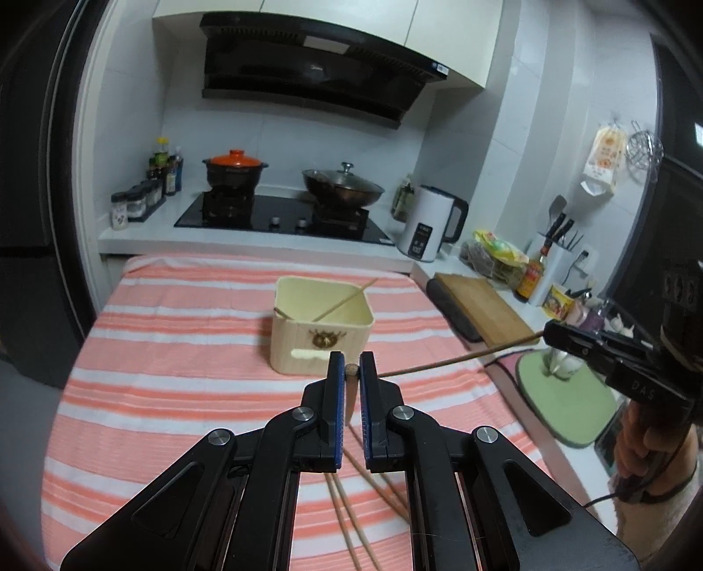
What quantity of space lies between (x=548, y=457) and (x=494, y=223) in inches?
36.34

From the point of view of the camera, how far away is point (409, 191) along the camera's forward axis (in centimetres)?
122.8

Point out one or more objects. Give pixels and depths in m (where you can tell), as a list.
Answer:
- cream box (323, 338): 0.415 m
- striped cloth (176, 352): 0.410 m
- green mat (571, 395)
- brown chopstick (349, 398)

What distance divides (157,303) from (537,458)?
0.856 metres

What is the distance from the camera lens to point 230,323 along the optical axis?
513 millimetres

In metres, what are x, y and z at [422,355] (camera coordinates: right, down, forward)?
(0.164, 0.144, 0.574)

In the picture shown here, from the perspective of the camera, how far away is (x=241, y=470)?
2.53 inches

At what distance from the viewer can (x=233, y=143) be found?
100.2cm

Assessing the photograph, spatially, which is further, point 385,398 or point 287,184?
point 287,184

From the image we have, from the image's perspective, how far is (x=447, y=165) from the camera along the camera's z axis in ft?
3.406

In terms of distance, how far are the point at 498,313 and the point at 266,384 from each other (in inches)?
24.23

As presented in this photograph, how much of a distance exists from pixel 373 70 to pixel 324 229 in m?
0.690

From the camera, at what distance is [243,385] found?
40.4cm

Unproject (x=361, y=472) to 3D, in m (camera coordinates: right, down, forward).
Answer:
(0.019, 0.260, 0.324)

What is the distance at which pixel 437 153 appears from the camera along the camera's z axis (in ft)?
3.621

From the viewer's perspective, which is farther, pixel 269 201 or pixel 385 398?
pixel 269 201

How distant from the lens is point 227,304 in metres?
0.558

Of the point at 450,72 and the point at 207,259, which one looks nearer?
the point at 207,259
